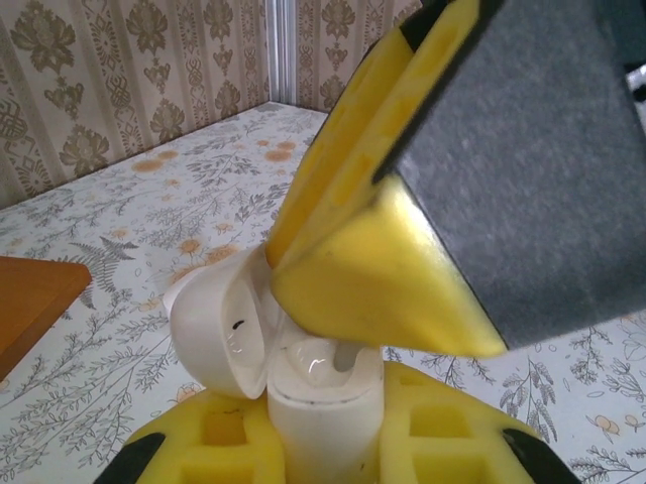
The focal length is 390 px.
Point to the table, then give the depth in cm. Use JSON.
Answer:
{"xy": [152, 202], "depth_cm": 46.3}

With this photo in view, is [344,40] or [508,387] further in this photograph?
[344,40]

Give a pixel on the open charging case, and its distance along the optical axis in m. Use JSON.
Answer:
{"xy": [314, 403], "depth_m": 0.059}

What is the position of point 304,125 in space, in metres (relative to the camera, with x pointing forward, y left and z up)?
(0.689, 0.039, 0.205)

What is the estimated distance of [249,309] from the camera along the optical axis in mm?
68

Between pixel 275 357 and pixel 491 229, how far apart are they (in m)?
0.042

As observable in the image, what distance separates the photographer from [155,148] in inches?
23.20

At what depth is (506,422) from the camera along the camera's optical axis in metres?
0.063

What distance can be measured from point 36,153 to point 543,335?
1.874ft

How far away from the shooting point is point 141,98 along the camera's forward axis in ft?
1.854

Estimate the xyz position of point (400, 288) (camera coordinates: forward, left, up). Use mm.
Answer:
(59, -11, -7)

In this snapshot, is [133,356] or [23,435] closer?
[23,435]

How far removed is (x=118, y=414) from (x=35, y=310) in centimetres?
11.8

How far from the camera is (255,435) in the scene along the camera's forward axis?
0.200 ft

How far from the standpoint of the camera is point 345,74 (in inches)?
29.60

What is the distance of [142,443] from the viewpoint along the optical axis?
59 millimetres

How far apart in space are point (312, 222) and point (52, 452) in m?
0.259

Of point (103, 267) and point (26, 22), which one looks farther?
point (26, 22)

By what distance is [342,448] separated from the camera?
0.197 feet
